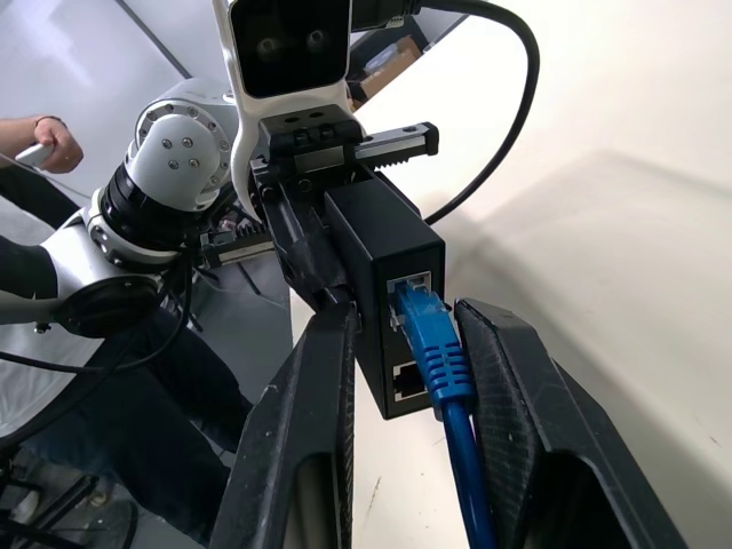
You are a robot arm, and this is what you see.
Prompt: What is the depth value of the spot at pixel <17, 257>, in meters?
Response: 0.255 m

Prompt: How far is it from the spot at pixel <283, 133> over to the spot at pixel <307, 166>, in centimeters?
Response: 1.4 cm

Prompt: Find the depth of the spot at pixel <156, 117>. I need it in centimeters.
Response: 23.4 cm

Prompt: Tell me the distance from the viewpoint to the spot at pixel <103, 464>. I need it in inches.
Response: 27.7 in

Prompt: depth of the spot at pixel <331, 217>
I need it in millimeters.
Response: 132 mm

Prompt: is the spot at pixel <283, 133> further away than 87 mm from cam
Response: yes

